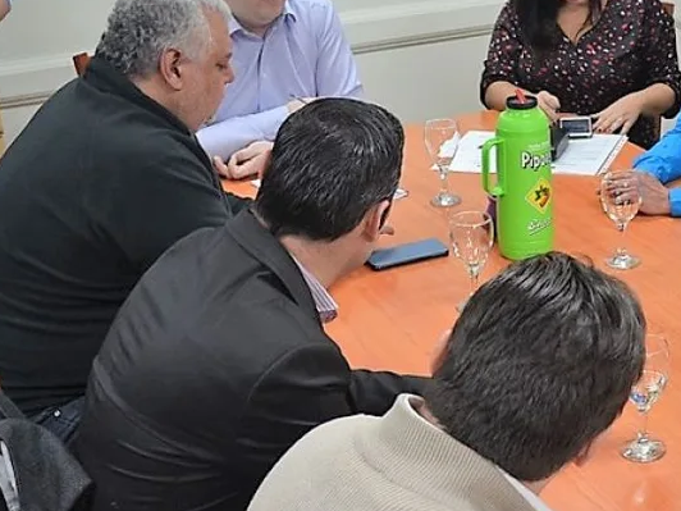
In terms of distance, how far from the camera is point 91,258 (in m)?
2.39

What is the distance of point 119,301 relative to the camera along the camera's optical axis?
244 cm

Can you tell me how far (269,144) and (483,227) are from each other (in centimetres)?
93

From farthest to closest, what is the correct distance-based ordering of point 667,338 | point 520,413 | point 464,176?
1. point 464,176
2. point 667,338
3. point 520,413

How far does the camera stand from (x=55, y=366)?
2.45 m

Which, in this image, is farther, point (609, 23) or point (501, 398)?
point (609, 23)

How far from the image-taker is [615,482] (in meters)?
1.86

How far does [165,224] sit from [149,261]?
0.23 feet

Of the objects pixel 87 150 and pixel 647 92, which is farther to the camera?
pixel 647 92

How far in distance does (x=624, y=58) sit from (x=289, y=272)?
1.97 meters

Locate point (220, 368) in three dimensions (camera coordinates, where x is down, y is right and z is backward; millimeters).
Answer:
(144, -150, -1770)

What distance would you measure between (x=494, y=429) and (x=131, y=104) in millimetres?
1346

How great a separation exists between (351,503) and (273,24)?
7.61 ft

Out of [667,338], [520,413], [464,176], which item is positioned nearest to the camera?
[520,413]

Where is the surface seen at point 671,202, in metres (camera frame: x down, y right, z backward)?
(-0.11, 0.69, -2.78)

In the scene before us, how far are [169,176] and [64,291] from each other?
26 centimetres

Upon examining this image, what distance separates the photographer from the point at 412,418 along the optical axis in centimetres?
130

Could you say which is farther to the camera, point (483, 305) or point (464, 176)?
point (464, 176)

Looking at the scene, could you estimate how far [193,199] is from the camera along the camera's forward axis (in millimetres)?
2399

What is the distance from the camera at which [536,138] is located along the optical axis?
2479 mm

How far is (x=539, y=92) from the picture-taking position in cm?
363

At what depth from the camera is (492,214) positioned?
107 inches

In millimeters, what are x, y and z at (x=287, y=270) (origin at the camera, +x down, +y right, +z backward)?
(22, -71, -1917)
